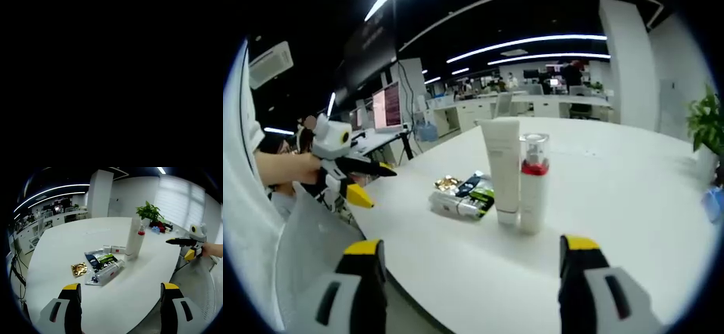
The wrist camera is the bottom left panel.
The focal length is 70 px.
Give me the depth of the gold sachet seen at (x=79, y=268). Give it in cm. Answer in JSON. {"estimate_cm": 25.4}
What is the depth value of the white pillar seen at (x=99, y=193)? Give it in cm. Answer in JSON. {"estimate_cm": 195.1}
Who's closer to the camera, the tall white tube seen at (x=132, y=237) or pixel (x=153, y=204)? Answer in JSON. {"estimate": "tall white tube seen at (x=132, y=237)"}
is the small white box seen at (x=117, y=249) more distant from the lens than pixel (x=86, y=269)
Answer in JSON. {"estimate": true}
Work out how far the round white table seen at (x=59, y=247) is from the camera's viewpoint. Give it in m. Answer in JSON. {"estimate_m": 0.338}
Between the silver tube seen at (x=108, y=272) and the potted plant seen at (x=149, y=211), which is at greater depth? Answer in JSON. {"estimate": "potted plant"}
